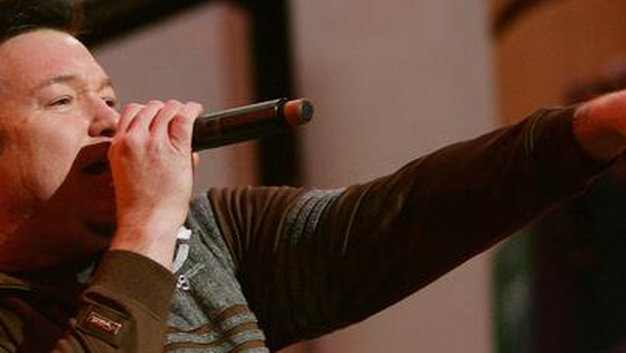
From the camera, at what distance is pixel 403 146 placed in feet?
25.9

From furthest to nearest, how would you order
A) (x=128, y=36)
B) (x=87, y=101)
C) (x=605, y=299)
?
1. (x=128, y=36)
2. (x=605, y=299)
3. (x=87, y=101)

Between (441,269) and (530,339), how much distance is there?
10.6 ft

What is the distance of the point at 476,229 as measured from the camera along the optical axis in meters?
2.97

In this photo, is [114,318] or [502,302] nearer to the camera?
[114,318]

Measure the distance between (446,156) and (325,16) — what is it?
203 inches

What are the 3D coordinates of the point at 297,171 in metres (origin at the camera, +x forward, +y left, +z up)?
(7.59, 0.04, 0.01)

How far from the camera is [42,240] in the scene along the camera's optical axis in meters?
3.15

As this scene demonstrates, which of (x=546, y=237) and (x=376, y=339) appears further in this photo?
(x=376, y=339)

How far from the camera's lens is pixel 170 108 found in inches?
120

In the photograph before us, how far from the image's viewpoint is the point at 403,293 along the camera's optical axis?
10.2ft

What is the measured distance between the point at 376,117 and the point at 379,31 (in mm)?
282

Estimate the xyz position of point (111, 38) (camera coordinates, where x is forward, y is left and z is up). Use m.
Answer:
(6.97, 0.45, 0.31)

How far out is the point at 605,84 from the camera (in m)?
6.26

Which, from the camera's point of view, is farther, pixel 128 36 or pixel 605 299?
pixel 128 36

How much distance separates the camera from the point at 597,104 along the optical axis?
277 centimetres

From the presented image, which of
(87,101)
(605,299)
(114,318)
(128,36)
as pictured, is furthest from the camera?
(128,36)

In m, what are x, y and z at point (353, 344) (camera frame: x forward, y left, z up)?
(7.62, -0.10, -0.41)

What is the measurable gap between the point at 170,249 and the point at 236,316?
0.60 feet

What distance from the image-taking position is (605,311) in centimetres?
581

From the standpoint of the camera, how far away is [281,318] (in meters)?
3.17

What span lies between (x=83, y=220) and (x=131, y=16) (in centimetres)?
386

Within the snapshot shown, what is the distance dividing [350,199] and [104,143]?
25 centimetres
